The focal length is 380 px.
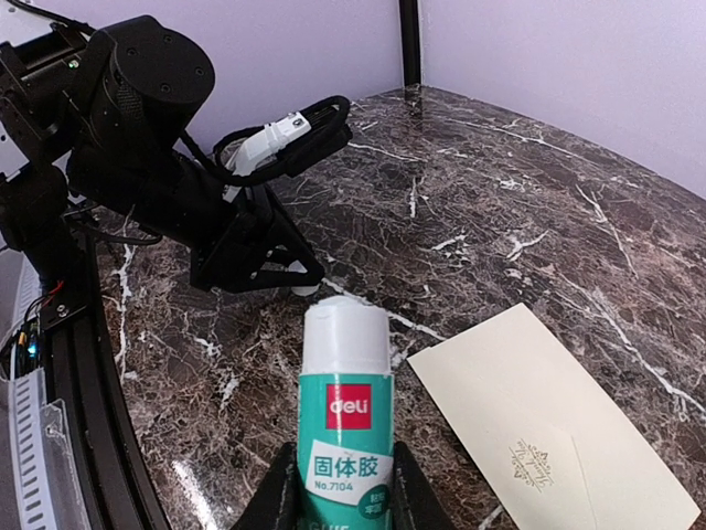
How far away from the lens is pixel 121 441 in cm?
22.5

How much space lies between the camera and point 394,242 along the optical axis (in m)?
0.36

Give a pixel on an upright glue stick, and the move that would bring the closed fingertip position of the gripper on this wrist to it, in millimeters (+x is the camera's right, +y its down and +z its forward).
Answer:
[345,407], offset (0, -21, -16)

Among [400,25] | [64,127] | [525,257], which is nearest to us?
[64,127]

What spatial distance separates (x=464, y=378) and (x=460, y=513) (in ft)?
0.30

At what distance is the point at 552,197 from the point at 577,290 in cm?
15.5

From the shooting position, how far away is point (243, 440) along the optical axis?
0.23 meters

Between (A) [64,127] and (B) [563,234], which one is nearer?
(A) [64,127]

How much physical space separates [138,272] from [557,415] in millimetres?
407

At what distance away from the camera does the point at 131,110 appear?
0.482 feet

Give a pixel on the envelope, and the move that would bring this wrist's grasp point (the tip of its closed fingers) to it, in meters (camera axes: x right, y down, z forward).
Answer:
(552, 407), offset (0.139, 0.043, 0.120)

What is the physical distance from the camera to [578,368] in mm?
231

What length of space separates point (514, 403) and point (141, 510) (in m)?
0.26

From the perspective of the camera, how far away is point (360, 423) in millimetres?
77

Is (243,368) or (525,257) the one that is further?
(525,257)

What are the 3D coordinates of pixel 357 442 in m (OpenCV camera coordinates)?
(0.003, 0.038, 0.075)

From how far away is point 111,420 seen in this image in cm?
23.8

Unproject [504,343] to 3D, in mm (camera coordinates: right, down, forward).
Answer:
(119, 57, 258)

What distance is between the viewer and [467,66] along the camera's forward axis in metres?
0.67
